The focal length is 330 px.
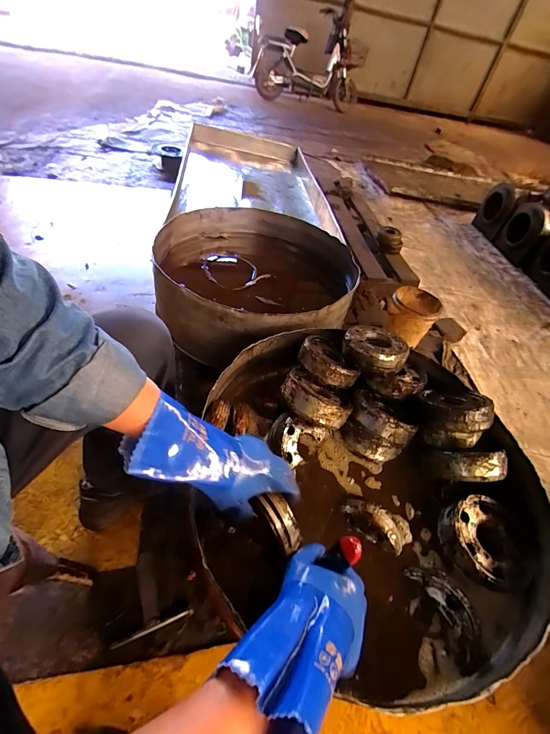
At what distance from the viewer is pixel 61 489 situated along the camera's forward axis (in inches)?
28.34

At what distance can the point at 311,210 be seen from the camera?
1.474m

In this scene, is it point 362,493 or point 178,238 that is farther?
point 178,238

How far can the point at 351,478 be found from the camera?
0.529 m

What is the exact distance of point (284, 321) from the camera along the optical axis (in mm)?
691

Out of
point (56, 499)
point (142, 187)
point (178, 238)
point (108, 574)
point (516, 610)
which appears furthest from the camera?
point (142, 187)

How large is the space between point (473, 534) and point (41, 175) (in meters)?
2.224

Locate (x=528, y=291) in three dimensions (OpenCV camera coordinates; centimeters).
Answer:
(105.4, -31.5, 138.6)

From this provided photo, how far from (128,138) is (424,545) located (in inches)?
102.95

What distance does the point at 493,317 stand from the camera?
1.289 meters

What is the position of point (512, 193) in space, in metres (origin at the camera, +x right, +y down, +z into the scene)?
(0.994, -0.726, 1.397)

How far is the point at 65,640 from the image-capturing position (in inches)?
22.03

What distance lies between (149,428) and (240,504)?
14.1 cm

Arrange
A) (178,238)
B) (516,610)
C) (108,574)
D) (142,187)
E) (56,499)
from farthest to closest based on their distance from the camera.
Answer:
(142,187) → (178,238) → (56,499) → (108,574) → (516,610)

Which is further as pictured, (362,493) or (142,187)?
(142,187)

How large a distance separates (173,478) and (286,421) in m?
0.243

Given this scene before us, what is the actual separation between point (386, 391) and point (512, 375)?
76.9 centimetres

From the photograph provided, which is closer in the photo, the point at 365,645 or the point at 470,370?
the point at 365,645

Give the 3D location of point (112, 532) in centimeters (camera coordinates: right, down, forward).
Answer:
(-32.6, 33.1, 66.9)

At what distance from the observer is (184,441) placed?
0.357 meters

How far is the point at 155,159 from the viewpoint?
1947 mm

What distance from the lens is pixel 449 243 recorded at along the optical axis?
1537mm
